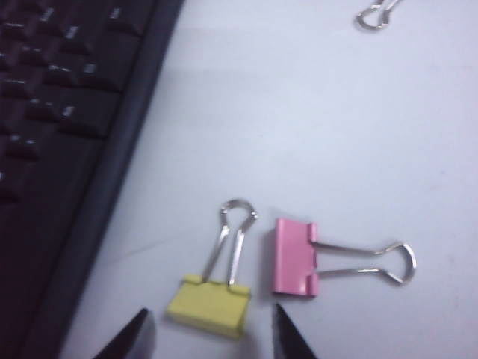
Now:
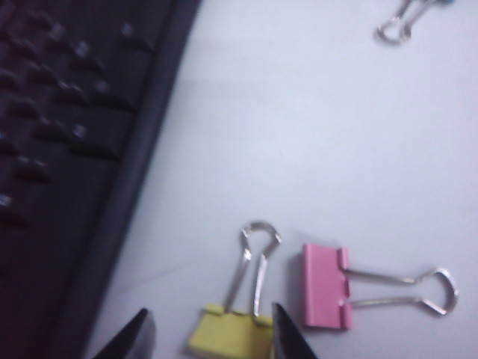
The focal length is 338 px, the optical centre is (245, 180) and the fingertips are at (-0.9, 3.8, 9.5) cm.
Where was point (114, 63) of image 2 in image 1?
[102, 47]
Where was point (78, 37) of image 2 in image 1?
[68, 21]
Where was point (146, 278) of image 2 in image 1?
[131, 252]
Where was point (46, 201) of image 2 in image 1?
[36, 177]
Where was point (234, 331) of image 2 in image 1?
[211, 298]
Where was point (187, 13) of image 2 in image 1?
[175, 0]
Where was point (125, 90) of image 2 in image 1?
[113, 73]
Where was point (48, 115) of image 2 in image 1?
[38, 95]
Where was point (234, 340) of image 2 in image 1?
[210, 307]
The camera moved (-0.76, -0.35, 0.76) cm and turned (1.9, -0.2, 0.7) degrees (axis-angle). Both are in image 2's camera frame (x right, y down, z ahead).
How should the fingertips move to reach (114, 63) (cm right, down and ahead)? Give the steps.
Same point in image 1: (102, 47)
Lens distortion: small
With the camera's turn undone = (102, 47) rotated by (-1.9, 0.2, -0.7) degrees = (104, 62)
Shift in x = 104 − 114 = -10 px
Pixels from centre = 104 − 245 = -141 px
Depth = (focal length × move right − pixels from centre × move ahead) ÷ shift = (338 × (-0.76) − (-141) × 0.76) ÷ (-10) = (-256.88 − (-107.16)) ÷ (-10) = -149.72 ÷ (-10) = 15.0 cm
Right of the camera = (x − centre x) × depth ÷ focal length = (114 − 245) × 15.0 ÷ 338 = -5.8 cm
Down from the camera = (y − centre y) × depth ÷ focal length = (63 − 180) × 15.0 ÷ 338 = -5.2 cm
From the fingertips = (right, down, depth) − fingertips = (-5.8, -5.2, 15.0) − (-0.9, 3.8, 9.5) = (-4.9, -9.0, 5.5) cm
Between the fingers? no
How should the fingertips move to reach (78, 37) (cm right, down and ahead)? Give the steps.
Same point in image 1: (68, 21)
Lens distortion: small
With the camera's turn undone = (68, 21) rotated by (-1.9, 0.2, -0.7) degrees = (70, 37)
Shift in x = 70 − 78 = -8 px, too small to triangulate
Estimated depth ≈ 15.8 cm
Right of the camera = (x − centre x) × depth ÷ focal length = (78 − 245) × 15.8 ÷ 338 = -7.8 cm
Down from the camera = (y − centre y) × depth ÷ focal length = (37 − 180) × 15.8 ÷ 338 = -6.7 cm
From the fingertips = (right, down, depth) − fingertips = (-7.8, -6.7, 15.8) − (-0.9, 3.8, 9.5) = (-6.9, -10.5, 6.3) cm
Between the fingers? no
